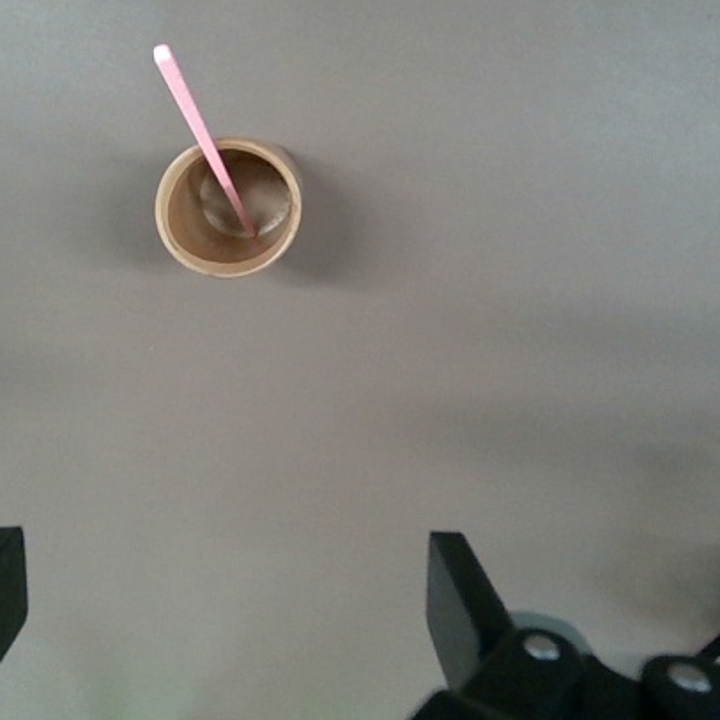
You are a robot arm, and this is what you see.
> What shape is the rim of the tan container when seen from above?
Round
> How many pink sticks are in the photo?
Just one
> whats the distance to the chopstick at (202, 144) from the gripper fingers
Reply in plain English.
Around 25.2 cm, I'd say.
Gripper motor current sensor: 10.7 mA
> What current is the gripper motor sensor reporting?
The gripper motor sensor reports 10.7 mA.
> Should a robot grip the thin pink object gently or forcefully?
Gently
